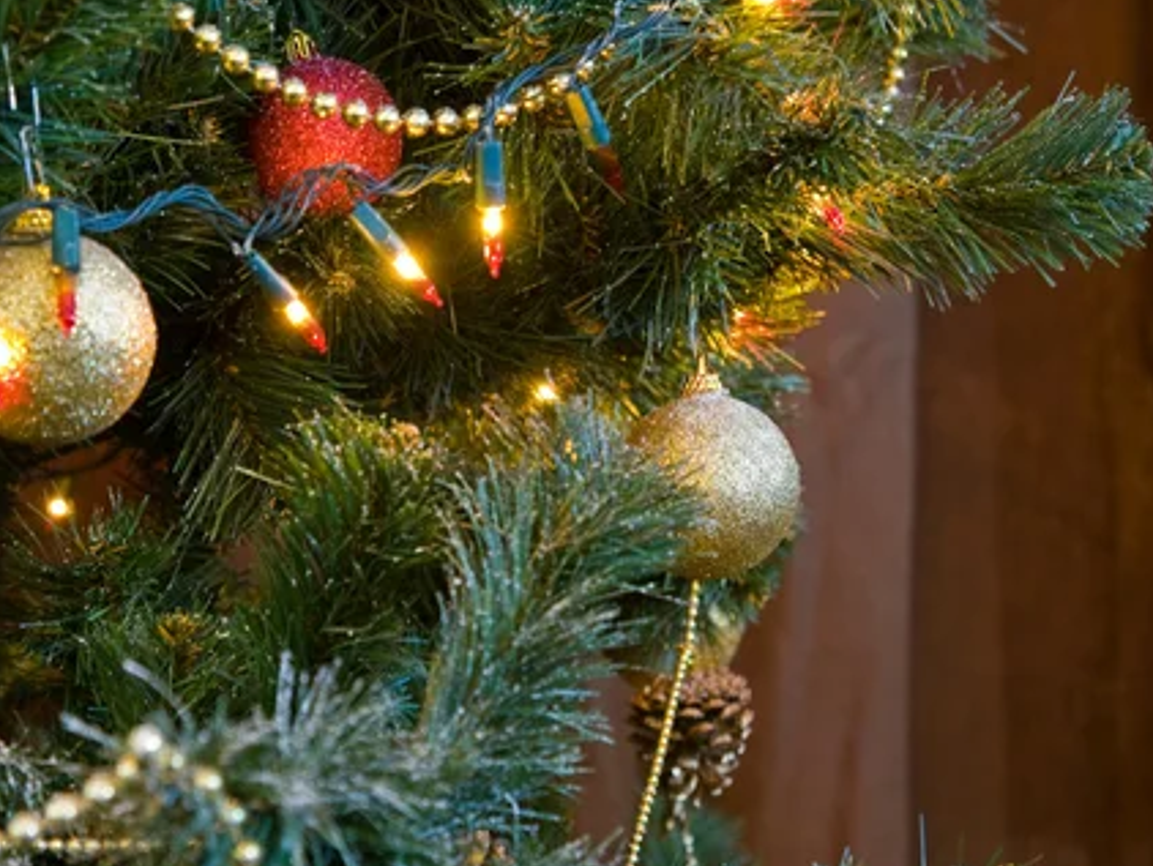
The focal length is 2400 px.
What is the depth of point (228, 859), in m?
0.527
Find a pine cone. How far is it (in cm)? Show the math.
Pixel: (698, 733)
Edges: (681, 807), (709, 670)
Apparent size = √((709 − 681)² + (807 − 670)²) = 140 px
Real size ≈ 5.3 cm
Distance from the camera = focal length × real size / apparent size = 2400 × 5.3 / 140 = 90.9 cm
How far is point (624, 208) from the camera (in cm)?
75.9
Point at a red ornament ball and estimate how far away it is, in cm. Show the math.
Pixel: (323, 135)
Edges: (258, 181), (383, 86)
Apparent size = √((383 − 258)² + (181 − 86)²) = 157 px
Real size ≈ 4.6 cm
Distance from the camera = focal length × real size / apparent size = 2400 × 4.6 / 157 = 70.3 cm
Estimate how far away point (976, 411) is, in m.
1.146
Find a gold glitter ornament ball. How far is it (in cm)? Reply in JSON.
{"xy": [39, 348], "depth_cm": 62.4}
